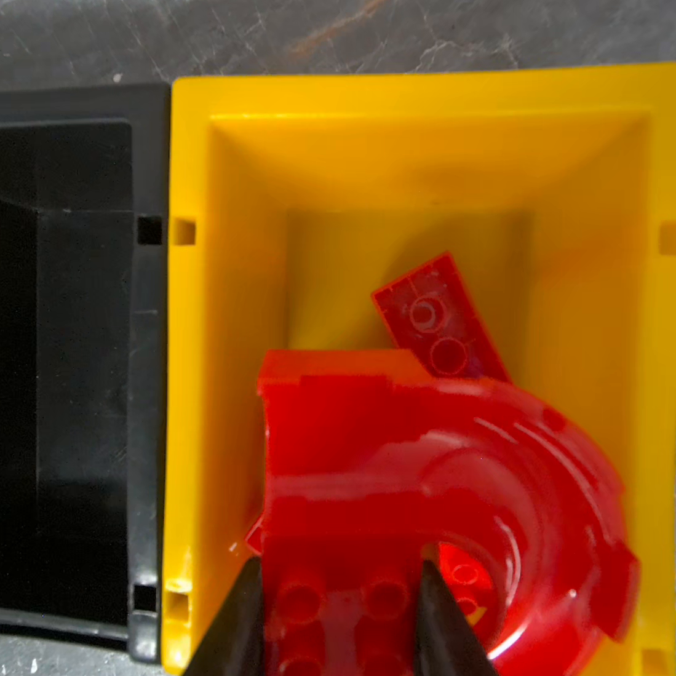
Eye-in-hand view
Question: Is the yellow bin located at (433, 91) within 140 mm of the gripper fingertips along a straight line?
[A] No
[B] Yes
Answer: B

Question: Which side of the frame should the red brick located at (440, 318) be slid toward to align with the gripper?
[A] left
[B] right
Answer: A

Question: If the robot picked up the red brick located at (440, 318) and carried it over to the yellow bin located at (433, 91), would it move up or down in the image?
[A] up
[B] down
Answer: A

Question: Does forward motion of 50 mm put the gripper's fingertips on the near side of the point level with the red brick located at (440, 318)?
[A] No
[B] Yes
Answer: B

